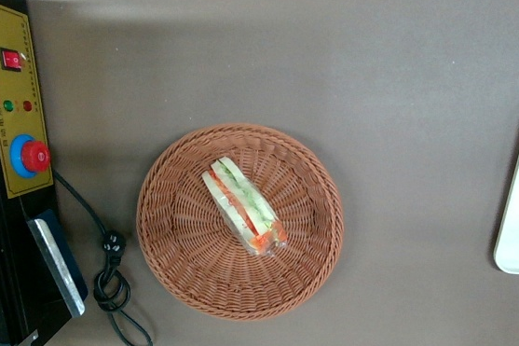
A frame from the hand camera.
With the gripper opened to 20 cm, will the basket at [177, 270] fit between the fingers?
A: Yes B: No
B
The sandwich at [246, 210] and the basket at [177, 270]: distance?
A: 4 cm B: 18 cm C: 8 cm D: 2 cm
B
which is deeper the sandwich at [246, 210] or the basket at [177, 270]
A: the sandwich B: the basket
B
